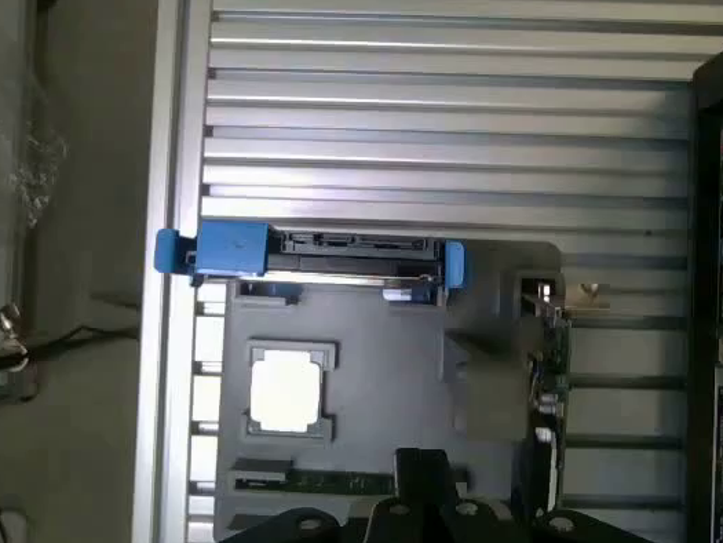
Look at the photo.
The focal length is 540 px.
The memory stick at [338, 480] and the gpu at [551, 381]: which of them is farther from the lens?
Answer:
memory stick
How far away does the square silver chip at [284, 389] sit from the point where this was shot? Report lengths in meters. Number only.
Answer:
0.343
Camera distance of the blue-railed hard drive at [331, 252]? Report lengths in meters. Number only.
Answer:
0.208
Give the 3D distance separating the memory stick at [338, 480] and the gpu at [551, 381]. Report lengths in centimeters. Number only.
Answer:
14.8
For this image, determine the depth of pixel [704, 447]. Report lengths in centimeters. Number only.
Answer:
33.2
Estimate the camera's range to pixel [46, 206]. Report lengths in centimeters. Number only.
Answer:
123.8
